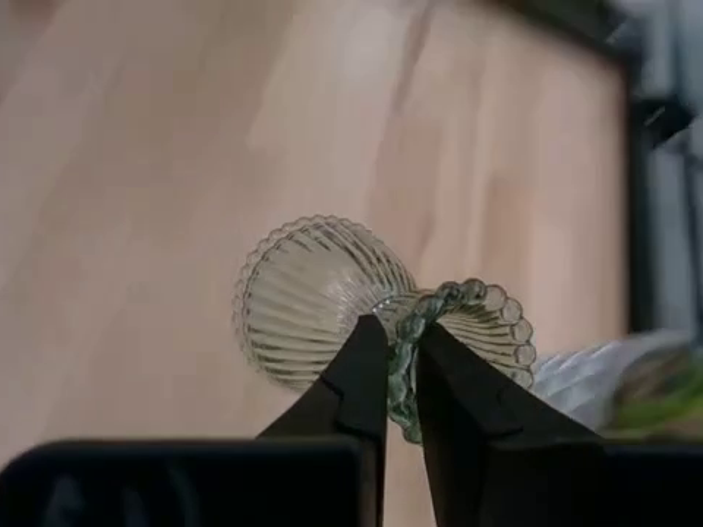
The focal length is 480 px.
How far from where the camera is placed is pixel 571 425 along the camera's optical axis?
0.205ft

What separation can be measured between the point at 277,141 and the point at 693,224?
6.689 feet

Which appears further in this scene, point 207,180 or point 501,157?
point 501,157

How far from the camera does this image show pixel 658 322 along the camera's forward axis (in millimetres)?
383

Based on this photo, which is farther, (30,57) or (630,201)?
(630,201)

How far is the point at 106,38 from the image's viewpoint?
316 millimetres

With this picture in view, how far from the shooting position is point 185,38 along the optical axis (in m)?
0.335

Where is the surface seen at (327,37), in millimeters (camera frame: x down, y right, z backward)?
(-180, -19, -377)

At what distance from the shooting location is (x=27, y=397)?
0.243 m

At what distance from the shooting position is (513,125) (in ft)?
1.368

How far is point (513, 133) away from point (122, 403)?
362mm

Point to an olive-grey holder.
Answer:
(331, 300)

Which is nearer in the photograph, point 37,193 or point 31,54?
point 37,193

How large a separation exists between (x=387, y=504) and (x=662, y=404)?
0.163 m

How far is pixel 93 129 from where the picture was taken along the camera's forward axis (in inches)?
11.61

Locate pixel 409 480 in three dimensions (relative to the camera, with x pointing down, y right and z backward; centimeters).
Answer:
(13.5, 3.6, -29.3)

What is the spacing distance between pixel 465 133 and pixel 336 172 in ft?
0.411

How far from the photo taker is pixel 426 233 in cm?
35.2
